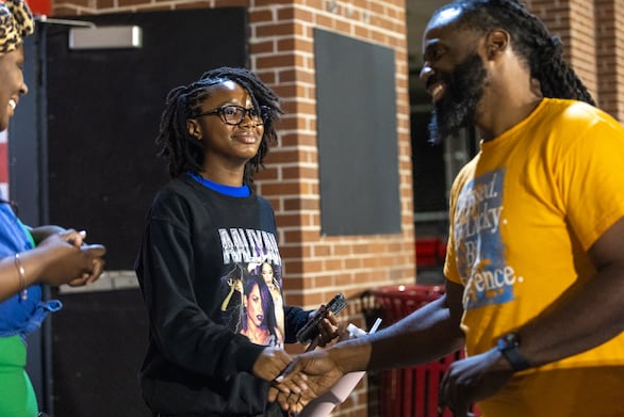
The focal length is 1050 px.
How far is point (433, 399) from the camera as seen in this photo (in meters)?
5.70

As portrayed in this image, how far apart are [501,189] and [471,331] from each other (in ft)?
1.12

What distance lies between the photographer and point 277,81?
565 centimetres

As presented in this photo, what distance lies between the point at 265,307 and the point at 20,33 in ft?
3.96

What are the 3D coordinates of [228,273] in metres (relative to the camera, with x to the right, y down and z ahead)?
(-0.26, 0.21, 3.33)

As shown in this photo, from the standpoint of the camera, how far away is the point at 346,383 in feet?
11.2

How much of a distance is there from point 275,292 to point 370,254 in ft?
8.89

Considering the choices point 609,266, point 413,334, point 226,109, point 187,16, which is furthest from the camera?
point 187,16

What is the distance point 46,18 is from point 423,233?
15828 mm

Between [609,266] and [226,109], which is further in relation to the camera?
[226,109]

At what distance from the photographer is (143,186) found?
5.58m

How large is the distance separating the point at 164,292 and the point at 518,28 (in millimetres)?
1319

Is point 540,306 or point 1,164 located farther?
point 1,164

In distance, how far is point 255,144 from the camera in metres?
3.56

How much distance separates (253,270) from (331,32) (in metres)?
2.76

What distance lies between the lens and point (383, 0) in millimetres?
6508

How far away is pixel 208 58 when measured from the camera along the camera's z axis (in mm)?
5577

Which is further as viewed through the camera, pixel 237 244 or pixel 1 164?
pixel 1 164

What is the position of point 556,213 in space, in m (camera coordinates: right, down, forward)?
(0.55, 0.01, 2.35)

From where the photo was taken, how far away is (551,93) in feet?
8.60

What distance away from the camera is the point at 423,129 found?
23.0 metres

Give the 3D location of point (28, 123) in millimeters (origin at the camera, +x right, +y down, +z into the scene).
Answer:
(-1519, -456, 5626)

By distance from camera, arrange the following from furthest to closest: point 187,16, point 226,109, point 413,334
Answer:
1. point 187,16
2. point 226,109
3. point 413,334
